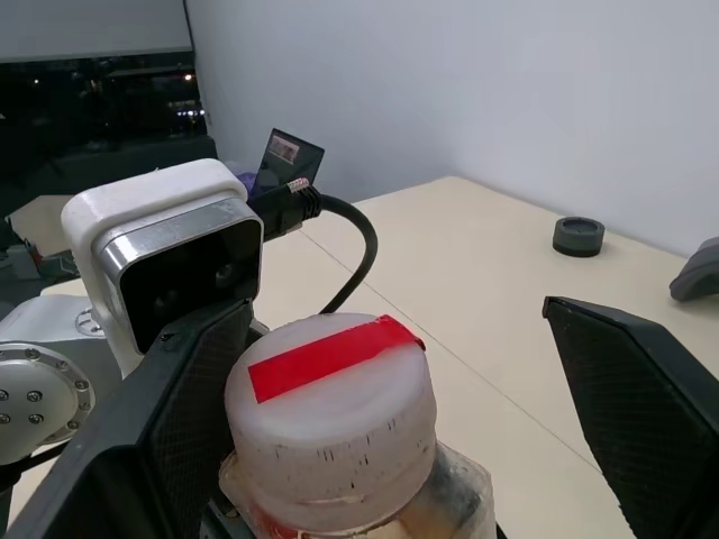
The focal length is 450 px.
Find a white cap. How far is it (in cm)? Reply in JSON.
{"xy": [335, 454], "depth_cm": 7.4}
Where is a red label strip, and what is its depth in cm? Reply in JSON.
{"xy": [288, 371], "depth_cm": 8.8}
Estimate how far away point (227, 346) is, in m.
0.09
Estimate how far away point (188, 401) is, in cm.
6.9
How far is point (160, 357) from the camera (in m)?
0.07
